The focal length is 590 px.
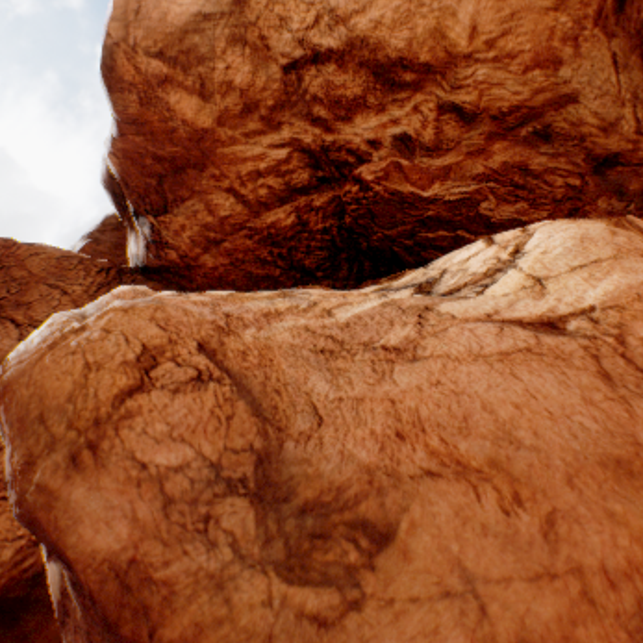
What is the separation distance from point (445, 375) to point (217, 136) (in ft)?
48.1

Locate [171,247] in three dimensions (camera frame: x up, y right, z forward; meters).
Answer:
(2.85, -5.49, 22.04)

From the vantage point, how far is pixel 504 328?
19.3 feet

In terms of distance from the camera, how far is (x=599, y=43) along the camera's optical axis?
46.4 feet

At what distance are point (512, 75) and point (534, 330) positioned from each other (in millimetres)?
11310

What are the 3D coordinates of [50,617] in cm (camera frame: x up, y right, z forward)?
(-604, -558, 1358)

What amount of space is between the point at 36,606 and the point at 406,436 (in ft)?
39.6

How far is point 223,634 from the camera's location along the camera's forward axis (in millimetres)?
4154

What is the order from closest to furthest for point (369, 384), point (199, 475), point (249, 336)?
point (199, 475)
point (369, 384)
point (249, 336)

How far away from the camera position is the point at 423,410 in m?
5.13

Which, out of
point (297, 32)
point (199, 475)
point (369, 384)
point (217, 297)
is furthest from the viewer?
point (297, 32)

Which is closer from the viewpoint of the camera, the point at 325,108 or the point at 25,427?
the point at 25,427

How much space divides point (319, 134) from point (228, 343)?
510 inches

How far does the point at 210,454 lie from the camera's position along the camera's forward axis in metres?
5.23

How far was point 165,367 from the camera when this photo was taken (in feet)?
18.9

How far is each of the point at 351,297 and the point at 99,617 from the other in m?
3.90

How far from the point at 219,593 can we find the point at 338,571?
0.84m

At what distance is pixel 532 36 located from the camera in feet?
46.3

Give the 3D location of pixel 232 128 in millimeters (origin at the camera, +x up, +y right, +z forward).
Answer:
(5974, -2705, 17768)

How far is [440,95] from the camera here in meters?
15.5

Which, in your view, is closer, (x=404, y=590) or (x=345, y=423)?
(x=404, y=590)

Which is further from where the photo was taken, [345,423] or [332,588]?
[345,423]

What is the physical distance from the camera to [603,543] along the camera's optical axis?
408 cm
